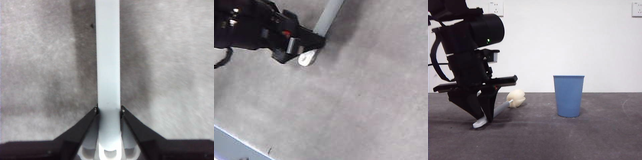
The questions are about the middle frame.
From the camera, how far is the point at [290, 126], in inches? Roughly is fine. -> 19 inches
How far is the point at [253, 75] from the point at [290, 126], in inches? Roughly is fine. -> 5 inches
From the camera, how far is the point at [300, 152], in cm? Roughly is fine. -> 45 centimeters
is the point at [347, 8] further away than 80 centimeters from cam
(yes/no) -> No
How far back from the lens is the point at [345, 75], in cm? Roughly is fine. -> 45 centimeters
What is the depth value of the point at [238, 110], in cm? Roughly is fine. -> 54 centimeters
